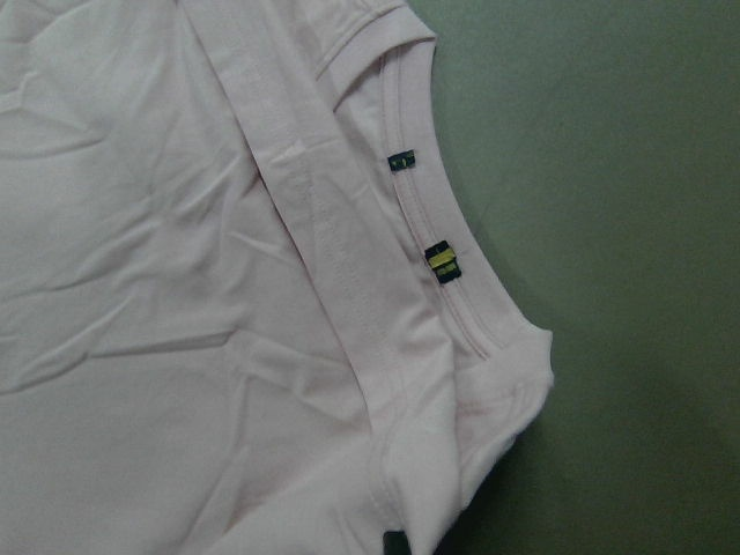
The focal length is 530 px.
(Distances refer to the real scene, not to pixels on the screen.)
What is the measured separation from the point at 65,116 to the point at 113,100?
2.6 centimetres

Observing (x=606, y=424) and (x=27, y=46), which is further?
(x=27, y=46)

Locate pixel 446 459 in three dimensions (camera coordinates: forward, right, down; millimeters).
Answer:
(190, 27, 65)

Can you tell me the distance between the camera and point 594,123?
0.239 meters

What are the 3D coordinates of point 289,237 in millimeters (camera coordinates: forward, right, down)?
(246, -38, -18)

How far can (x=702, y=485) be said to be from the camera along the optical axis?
8.75 inches

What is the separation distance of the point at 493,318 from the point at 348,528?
10.6cm

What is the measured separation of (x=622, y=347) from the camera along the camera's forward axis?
9.06 inches

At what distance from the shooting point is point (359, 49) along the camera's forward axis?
0.253 meters

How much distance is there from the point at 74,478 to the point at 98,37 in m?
0.213

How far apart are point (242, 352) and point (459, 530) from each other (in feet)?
0.405

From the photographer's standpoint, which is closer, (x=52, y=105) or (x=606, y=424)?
(x=606, y=424)

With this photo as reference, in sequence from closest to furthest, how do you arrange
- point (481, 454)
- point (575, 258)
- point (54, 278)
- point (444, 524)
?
point (444, 524), point (481, 454), point (575, 258), point (54, 278)

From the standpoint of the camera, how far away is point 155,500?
24.1 centimetres

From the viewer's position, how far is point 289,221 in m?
0.247

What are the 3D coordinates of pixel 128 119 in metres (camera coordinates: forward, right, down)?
(0.261, -0.118, -0.076)

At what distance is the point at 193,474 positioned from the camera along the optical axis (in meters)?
0.241

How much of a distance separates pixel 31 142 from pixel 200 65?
0.093m

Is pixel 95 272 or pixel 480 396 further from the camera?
pixel 95 272

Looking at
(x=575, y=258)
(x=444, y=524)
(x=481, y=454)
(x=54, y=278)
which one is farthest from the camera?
(x=54, y=278)

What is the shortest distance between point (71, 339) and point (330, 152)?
0.151 m

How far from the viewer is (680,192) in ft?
0.763

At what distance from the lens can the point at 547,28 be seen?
0.244 meters
